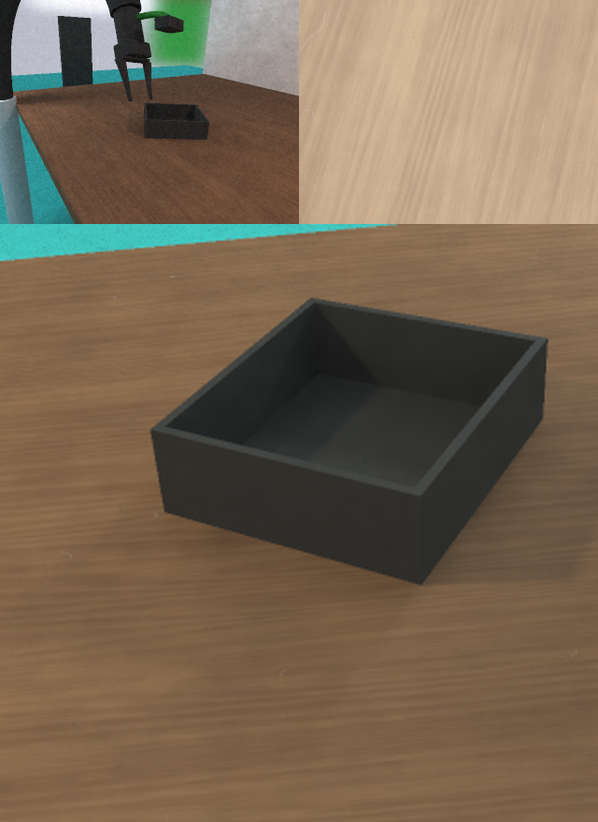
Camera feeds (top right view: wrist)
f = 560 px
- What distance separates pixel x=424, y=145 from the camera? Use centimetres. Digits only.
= 26.7
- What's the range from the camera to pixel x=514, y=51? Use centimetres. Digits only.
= 28.5
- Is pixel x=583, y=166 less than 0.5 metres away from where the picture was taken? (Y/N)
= Y
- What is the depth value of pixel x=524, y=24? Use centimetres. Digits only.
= 28.9
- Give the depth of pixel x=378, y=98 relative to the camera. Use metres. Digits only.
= 0.265
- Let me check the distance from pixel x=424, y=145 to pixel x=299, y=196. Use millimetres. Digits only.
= 63
